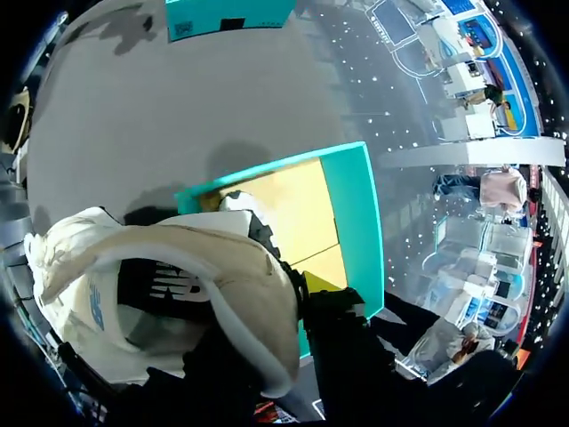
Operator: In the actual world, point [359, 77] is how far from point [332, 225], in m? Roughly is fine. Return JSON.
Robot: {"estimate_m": 0.45}
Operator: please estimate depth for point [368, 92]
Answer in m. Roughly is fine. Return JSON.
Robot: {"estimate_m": 0.46}
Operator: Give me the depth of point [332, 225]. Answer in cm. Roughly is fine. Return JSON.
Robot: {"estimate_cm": 43}
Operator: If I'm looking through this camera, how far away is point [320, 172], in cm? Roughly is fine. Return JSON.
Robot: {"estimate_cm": 41}
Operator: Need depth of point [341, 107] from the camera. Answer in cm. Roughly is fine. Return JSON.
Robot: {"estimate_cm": 43}
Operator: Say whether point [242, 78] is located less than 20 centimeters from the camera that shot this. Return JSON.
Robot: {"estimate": false}
